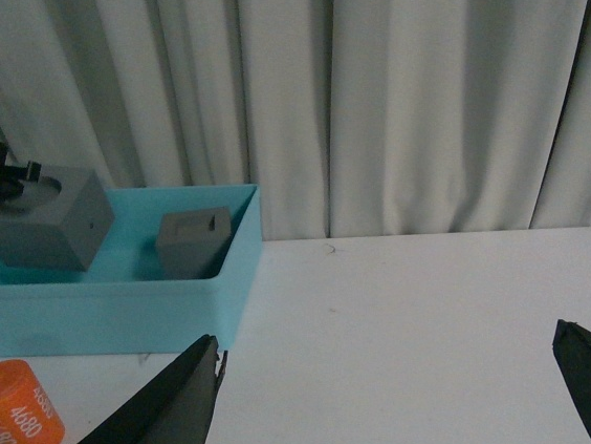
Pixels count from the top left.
Camera distance of the cylinder at column 26, row 411 in centimeters? Roughly is fine.
=> I'd estimate 33cm.
What move in the plane perpendicular to the gripper's axis makes the tool tip face the cylinder at column 26, row 411 head-on in centimeters? Roughly is fine.
=> The move is 26cm to the left and 21cm down.
